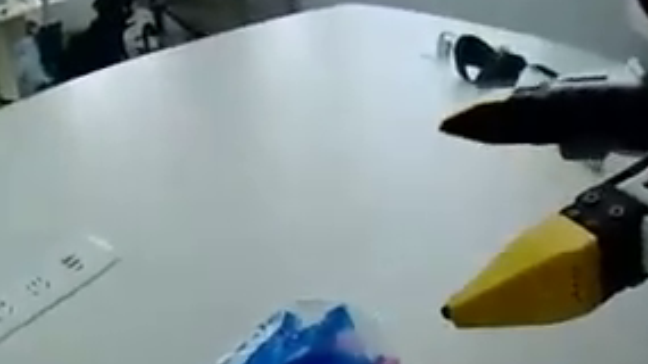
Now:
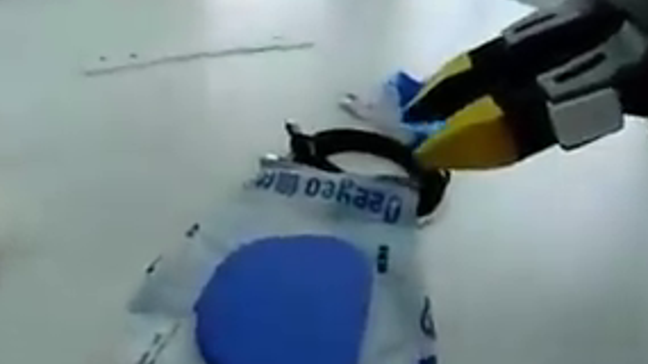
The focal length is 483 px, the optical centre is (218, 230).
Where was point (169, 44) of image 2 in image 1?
out of view
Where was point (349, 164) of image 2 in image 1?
out of view
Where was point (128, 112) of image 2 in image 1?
out of view
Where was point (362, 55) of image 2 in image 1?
[189, 259]
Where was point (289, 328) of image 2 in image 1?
out of view
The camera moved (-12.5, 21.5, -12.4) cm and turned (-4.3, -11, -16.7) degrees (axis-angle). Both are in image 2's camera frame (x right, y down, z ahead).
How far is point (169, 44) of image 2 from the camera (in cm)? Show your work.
Match in image 1: out of view, so can't triangulate
Depth by eye ≈ 54.1 cm
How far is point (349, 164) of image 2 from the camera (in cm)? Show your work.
Match in image 1: out of view, so can't triangulate
Depth by eye ≈ 33.5 cm
